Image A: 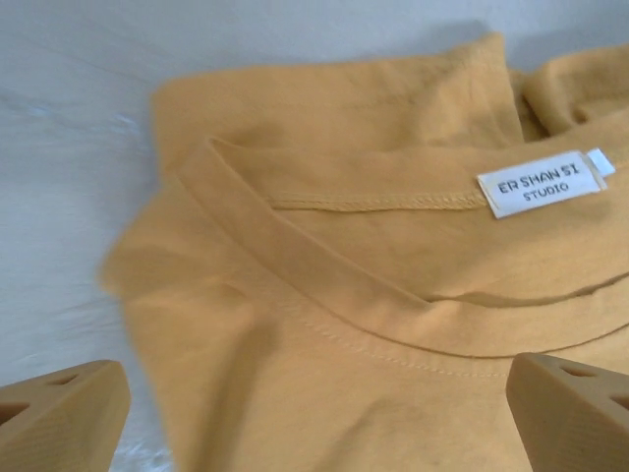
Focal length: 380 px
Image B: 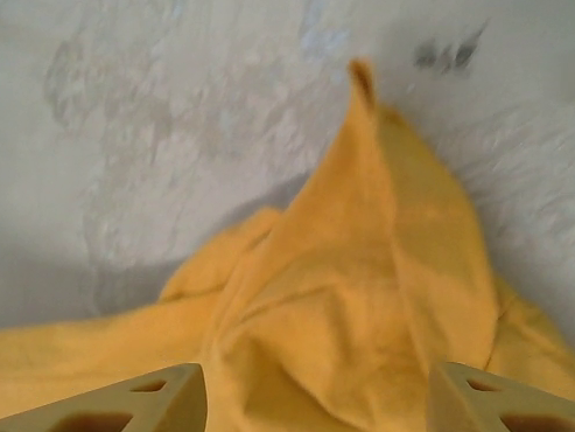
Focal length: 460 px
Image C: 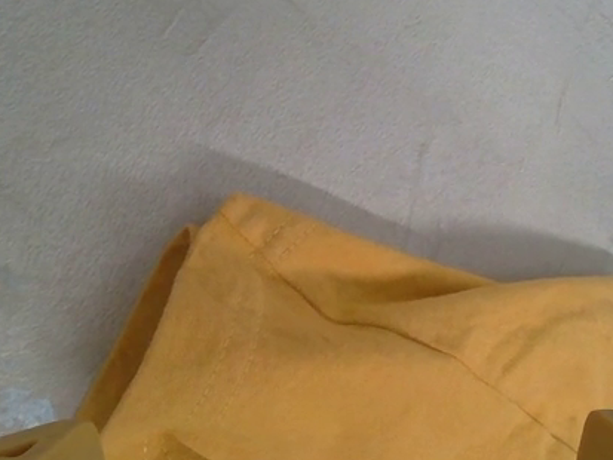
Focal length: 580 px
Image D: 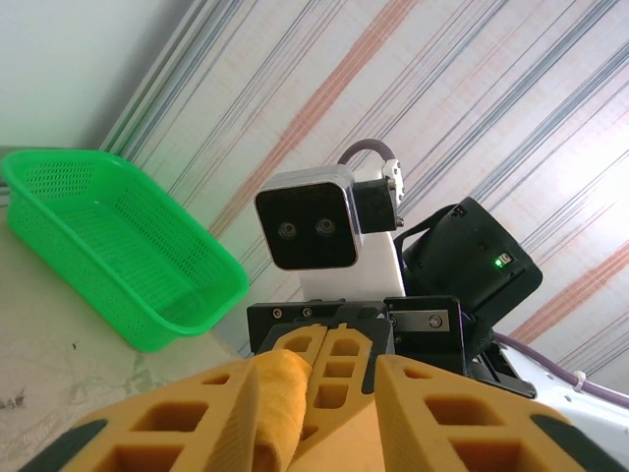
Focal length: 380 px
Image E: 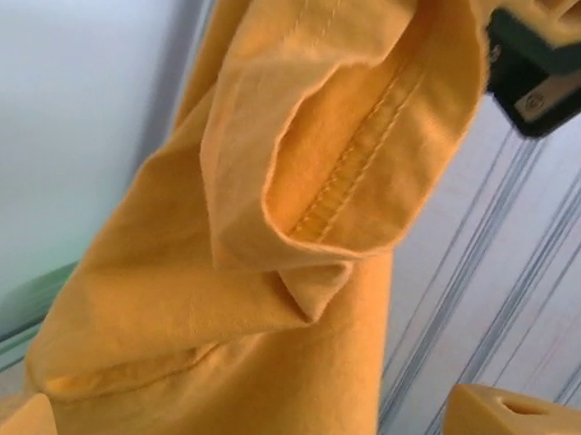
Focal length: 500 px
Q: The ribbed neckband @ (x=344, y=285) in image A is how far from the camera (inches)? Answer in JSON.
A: {"result_in": 4.7}
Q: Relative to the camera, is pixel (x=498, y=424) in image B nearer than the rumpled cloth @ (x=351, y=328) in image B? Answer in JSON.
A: {"result": true}
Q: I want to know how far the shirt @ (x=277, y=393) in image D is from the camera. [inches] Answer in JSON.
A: {"result_in": 4.3}
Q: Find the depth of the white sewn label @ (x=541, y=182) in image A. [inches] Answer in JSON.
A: {"result_in": 5.2}
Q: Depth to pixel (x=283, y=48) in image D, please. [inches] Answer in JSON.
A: {"result_in": 25.5}
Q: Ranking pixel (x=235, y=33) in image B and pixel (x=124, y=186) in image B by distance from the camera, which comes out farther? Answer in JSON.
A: {"result": "pixel (x=124, y=186) in image B"}
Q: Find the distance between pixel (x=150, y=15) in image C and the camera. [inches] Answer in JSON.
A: {"result_in": 6.1}
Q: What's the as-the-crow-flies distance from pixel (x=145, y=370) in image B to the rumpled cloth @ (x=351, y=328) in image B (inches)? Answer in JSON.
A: {"result_in": 6.4}
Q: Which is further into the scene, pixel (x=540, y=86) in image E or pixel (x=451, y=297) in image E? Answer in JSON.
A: {"result": "pixel (x=451, y=297) in image E"}
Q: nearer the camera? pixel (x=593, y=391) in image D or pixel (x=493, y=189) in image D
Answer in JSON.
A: {"result": "pixel (x=593, y=391) in image D"}
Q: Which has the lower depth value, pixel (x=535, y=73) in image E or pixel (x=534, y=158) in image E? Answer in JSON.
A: {"result": "pixel (x=535, y=73) in image E"}
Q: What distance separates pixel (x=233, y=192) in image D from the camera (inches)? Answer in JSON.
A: {"result_in": 28.3}
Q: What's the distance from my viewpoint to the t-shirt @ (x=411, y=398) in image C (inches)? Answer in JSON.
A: {"result_in": 6.6}
